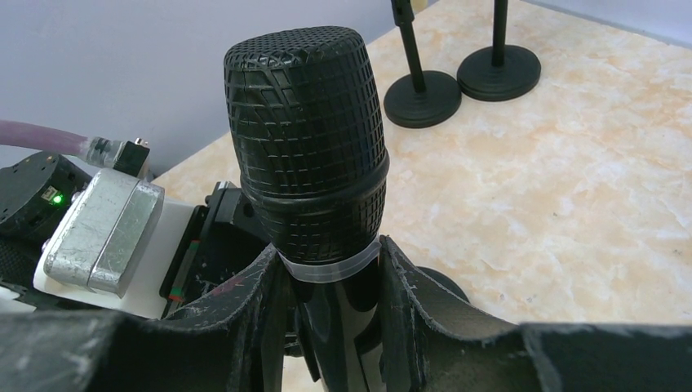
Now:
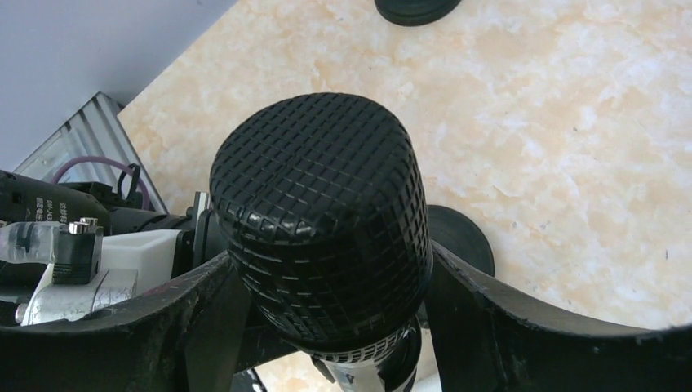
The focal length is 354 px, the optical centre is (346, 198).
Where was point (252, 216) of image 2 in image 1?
moved
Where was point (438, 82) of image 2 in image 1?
[434, 171]
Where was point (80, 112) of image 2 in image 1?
hidden
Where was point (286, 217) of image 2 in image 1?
moved
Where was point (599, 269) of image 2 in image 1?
hidden
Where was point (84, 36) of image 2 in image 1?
[144, 116]
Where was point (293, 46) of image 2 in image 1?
hidden
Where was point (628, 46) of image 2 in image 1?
[595, 152]
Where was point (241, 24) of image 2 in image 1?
hidden
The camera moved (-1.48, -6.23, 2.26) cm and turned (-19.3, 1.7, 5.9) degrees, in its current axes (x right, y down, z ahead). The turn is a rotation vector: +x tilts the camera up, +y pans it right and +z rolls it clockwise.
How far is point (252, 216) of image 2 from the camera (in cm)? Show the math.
Same point in image 1: it moved, so can't triangulate
Depth by eye: about 6.8 cm
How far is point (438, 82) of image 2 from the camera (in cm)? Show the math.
Same point in image 1: (434, 171)
Lens distortion: small
Corrected for the turn = (434, 171) rotated by (19.3, -1.7, -5.9) degrees = (420, 34)
Parallax in y = 34 - 82 = -48 px
Pixels from centre = 34 - 198 = -164 px
Depth = (focal length * move down - pixels from centre * move ahead) / parallax = (354 * (-6.23) - (-164) * 2.26) / (-48) = (-2205.42 - (-370.64)) / (-48) = -1834.78 / (-48) = 38.2 cm
